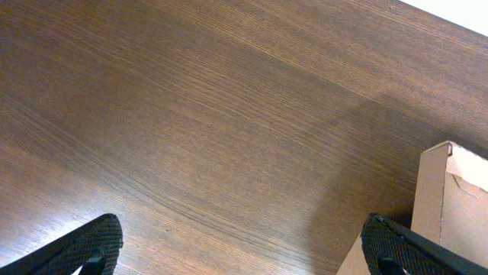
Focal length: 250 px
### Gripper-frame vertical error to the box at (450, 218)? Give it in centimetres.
13.8 centimetres down

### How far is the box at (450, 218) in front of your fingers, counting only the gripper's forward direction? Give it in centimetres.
14.5 centimetres

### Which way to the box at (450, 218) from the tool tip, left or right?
right

